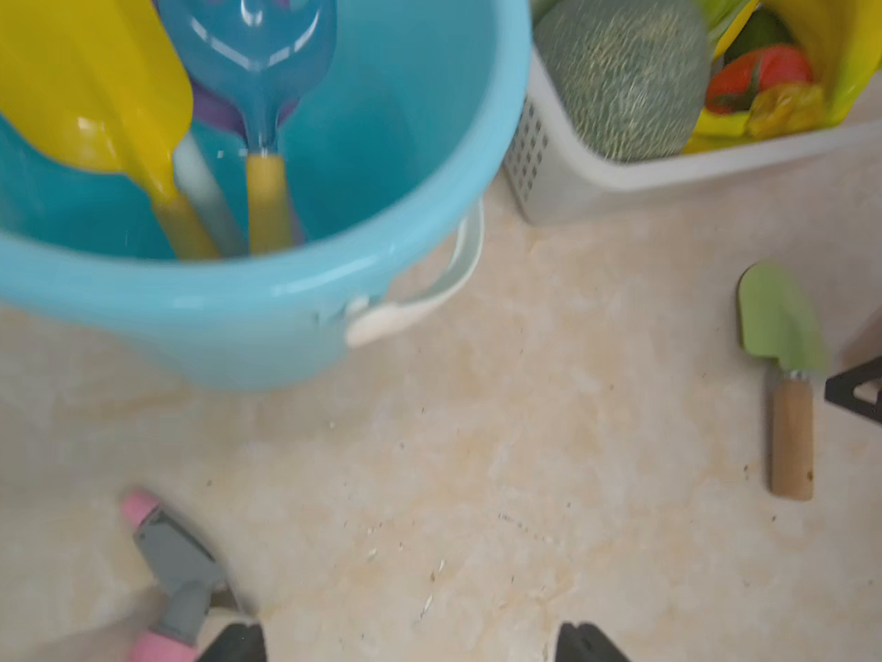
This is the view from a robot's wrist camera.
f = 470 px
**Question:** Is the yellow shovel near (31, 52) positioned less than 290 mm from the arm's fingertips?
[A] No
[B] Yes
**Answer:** B

